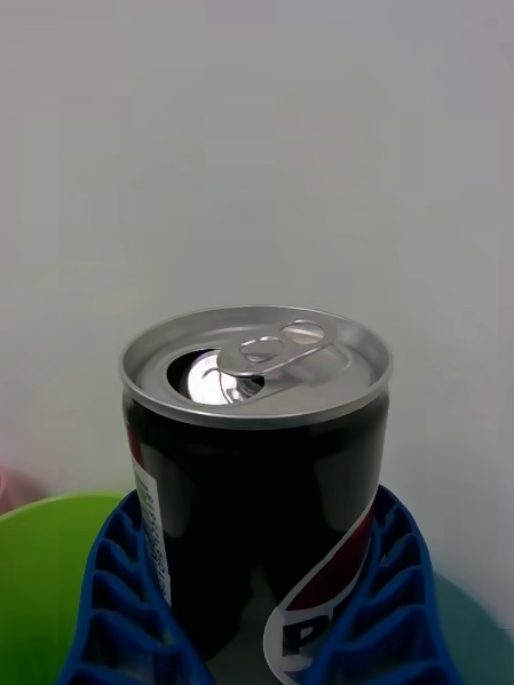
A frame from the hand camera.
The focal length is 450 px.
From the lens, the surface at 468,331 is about 0.202 meters away.
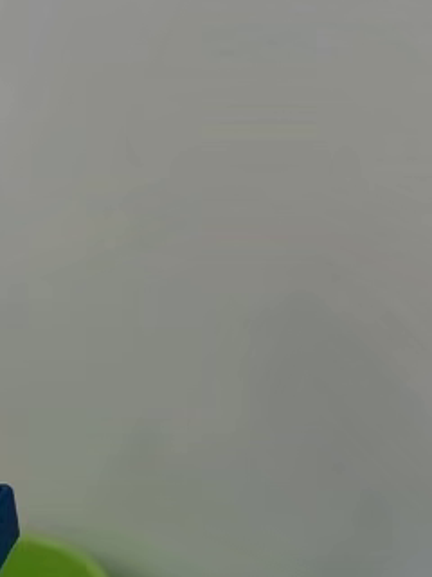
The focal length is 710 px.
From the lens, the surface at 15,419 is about 0.322 meters away.
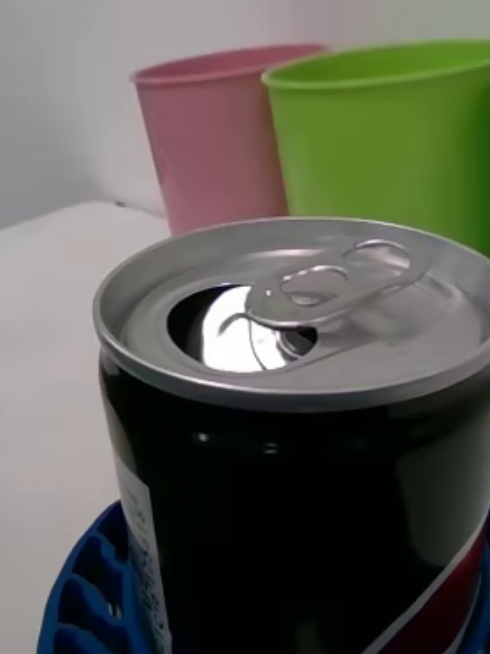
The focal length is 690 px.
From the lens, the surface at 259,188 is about 0.514 meters away.
